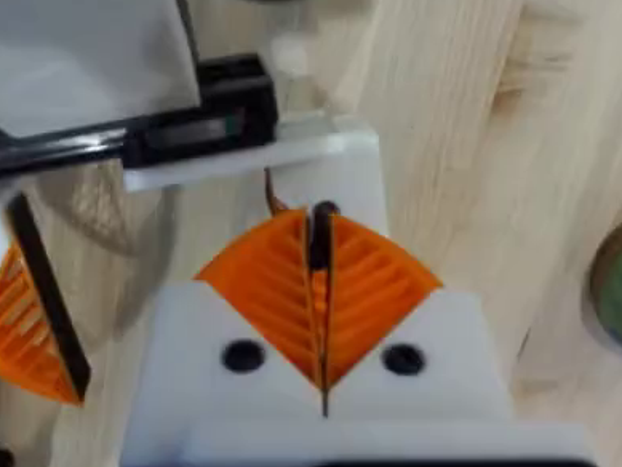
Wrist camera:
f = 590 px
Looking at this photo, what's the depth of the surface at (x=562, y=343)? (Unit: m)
It's 0.484 m away.

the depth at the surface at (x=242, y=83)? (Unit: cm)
Looks like 18.5 cm.

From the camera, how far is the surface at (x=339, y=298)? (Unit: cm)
Maybe 14.7 cm.

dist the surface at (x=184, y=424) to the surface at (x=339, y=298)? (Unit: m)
0.051 m or so.

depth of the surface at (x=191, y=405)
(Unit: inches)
Maybe 4.5 in.

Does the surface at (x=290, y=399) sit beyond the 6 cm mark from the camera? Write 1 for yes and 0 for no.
1

